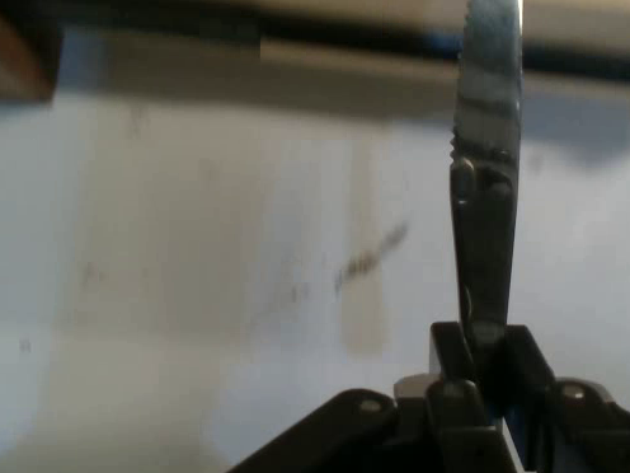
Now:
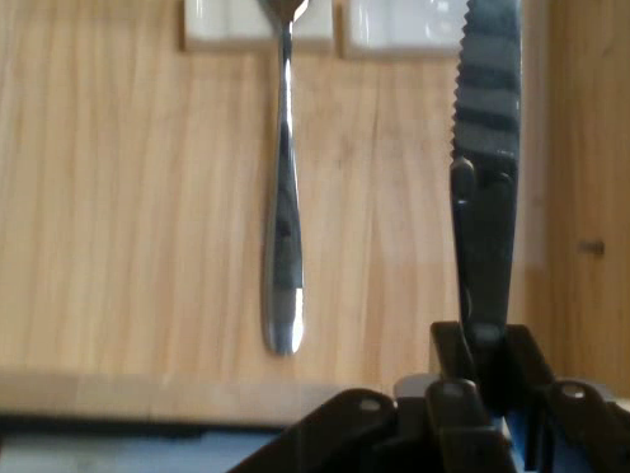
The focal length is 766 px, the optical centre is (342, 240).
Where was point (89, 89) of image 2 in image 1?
out of view
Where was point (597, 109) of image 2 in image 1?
out of view
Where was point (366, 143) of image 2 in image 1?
out of view
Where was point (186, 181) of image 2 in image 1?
out of view
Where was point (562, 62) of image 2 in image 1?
out of view
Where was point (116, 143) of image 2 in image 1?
out of view
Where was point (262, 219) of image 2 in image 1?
out of view
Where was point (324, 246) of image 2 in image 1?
out of view
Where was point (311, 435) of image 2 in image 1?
on the gripper
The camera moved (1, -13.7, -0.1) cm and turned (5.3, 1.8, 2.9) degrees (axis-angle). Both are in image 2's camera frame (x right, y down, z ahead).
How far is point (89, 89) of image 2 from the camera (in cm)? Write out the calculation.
Match in image 1: out of view, so can't triangulate
Depth ≈ 39.2 cm
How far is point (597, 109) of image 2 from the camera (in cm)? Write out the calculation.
Match in image 1: out of view, so can't triangulate
Depth ≈ 37.0 cm
